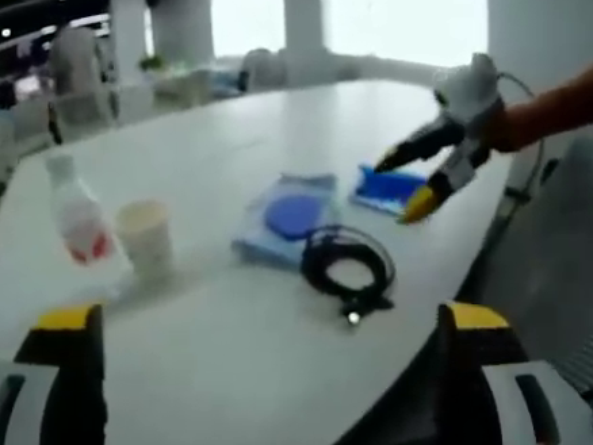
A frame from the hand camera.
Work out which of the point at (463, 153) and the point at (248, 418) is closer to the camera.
point at (248, 418)
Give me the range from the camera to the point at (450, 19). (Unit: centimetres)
173
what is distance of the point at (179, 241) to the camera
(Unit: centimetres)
38
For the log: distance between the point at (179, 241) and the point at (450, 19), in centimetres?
265
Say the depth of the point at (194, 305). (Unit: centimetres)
29
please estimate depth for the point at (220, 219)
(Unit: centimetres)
43
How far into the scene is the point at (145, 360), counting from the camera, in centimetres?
22
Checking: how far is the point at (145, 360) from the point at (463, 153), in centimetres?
38
